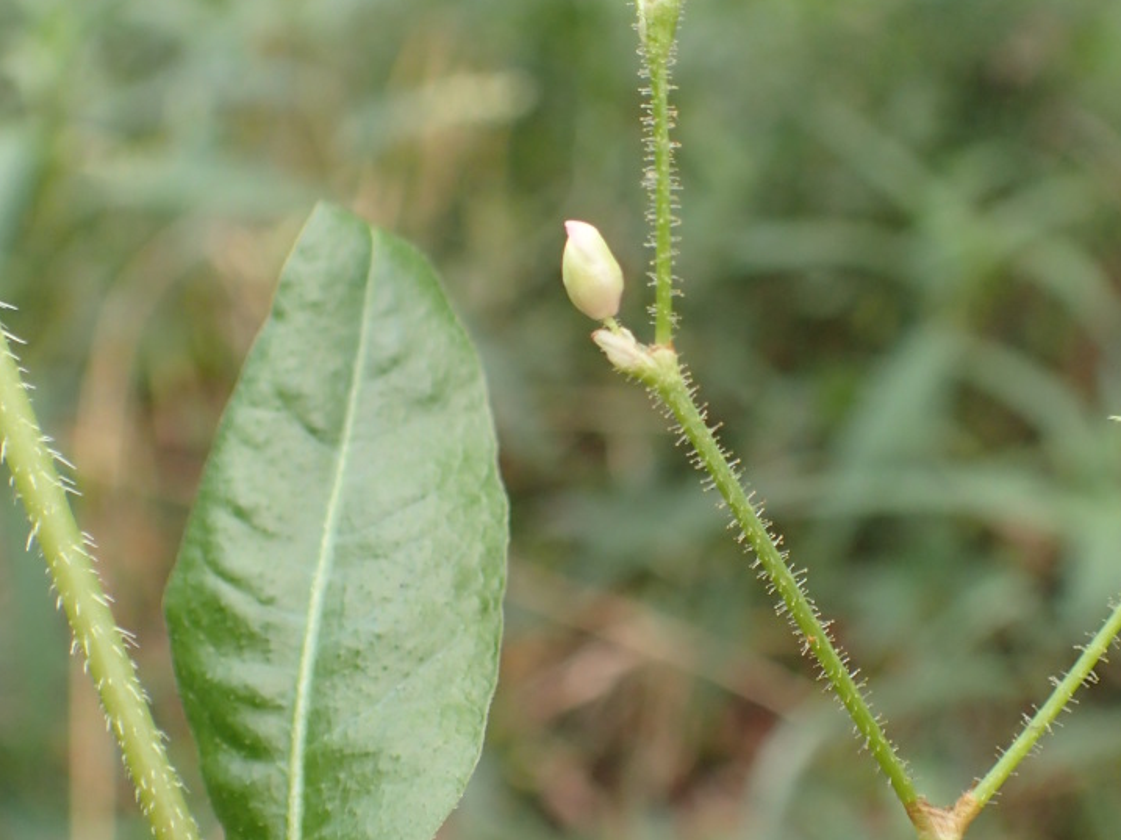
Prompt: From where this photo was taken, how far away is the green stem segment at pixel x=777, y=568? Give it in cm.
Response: 7.6 cm

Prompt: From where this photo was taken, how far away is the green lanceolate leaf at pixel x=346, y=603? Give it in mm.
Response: 83 mm

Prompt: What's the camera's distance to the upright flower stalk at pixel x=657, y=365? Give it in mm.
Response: 78 mm

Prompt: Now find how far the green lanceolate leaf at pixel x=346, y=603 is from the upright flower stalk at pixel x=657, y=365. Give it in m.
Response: 0.016 m

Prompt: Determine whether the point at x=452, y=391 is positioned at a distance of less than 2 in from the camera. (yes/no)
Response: no

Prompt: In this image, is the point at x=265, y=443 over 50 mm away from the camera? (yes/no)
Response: yes

